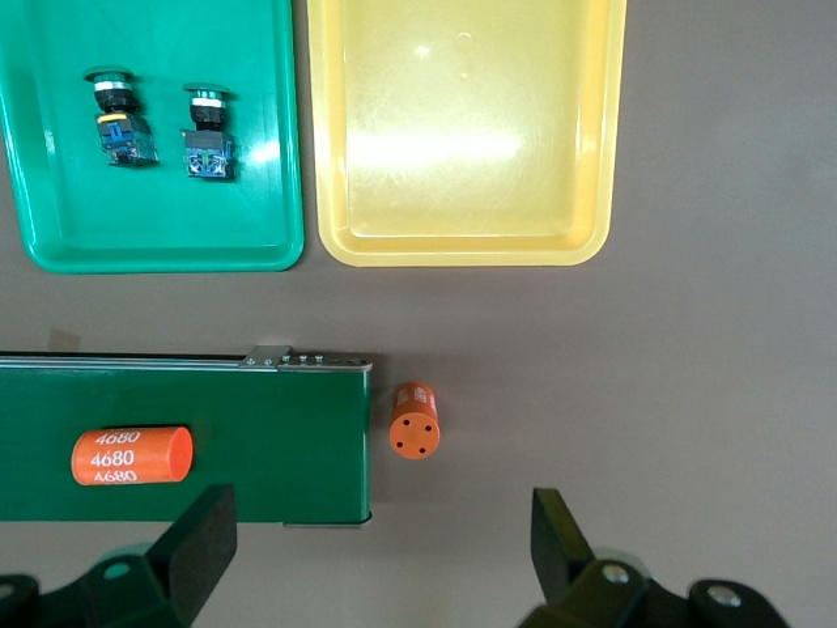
What's the left-right, up-down, front-back correction to get the jaws on the yellow tray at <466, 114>? (in mm) Roughly is fine. Count right and up and forward as positive.
(+54, +207, +321)
Would you need to slide right to line up with the orange cylinder at <123, 454>? (Y/N)
N
I want to know how far the orange cylinder at <123, 454> is from the camera. (in mm) Roughly is fine.
422
